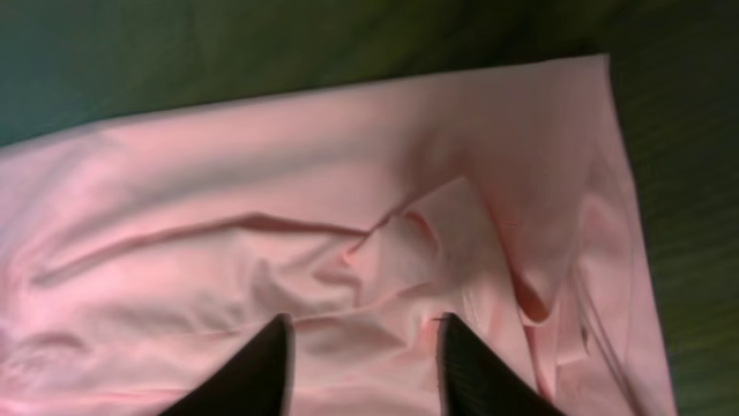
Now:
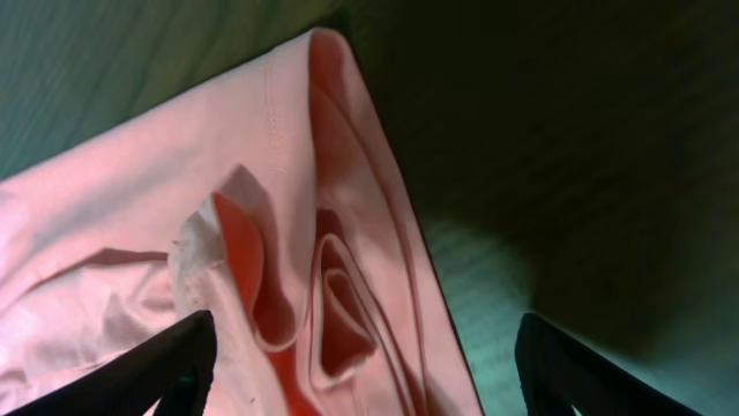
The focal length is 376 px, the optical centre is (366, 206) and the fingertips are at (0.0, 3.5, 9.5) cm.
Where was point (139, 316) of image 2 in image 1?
[297, 287]
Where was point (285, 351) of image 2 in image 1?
[532, 328]
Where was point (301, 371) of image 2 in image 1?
[541, 347]
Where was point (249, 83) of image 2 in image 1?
[513, 84]
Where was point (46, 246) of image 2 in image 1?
[161, 203]
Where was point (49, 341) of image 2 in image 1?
[138, 304]
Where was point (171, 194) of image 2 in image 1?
[363, 174]
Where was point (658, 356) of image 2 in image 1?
out of view
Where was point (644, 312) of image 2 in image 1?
out of view
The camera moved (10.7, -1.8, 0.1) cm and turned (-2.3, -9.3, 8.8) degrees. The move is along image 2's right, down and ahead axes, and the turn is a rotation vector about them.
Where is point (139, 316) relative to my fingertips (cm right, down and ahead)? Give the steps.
Match in image 1: (297, 287)
Lens distortion: small
With the camera's turn undone = (297, 287) rotated by (2.3, 9.3, -8.8) degrees = (371, 275)
Shift in x = 371 - 139 = 232 px
Pixels from centre = 371 - 366 = 5 px
Depth = (focal length * move right - pixels from centre * move ahead) / shift = (376 * 10.7 - 5 * 0.1) / 232 = (4023.2 - 0.5) / 232 = 4022.7 / 232 = 17.3 cm
Right of the camera ~ -10.6 cm
Down from the camera ~ 5.1 cm
From the fingertips = (right, down, depth) - fingertips = (-10.6, 5.1, 17.3) - (0.0, 3.5, 9.5) = (-10.6, 1.6, 7.8) cm
Would closing now pinch that exact spot? no
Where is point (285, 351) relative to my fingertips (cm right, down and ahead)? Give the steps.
Match in image 1: (532, 328)
Lens distortion: small
With the camera's turn undone = (532, 328) rotated by (2.3, 9.3, -8.8) degrees = (626, 288)
Shift in x = 626 - 285 = 341 px
Pixels from centre = 626 - 366 = 260 px
Depth = (focal length * move right - pixels from centre * move ahead) / shift = (376 * 10.7 - 260 * 0.1) / 341 = (4023.2 - 26) / 341 = 3997.2 / 341 = 11.7 cm
Right of the camera = (x - centre x) * depth / focal length = (285 - 366) * 11.7 / 376 = -2.5 cm
Down from the camera = (y - centre y) * depth / focal length = (351 - 206) * 11.7 / 376 = 4.5 cm
From the fingertips = (right, down, depth) - fingertips = (-2.5, 4.5, 11.7) - (0.0, 3.5, 9.5) = (-2.5, 1.0, 2.2) cm
Would closing now pinch that exact spot? no
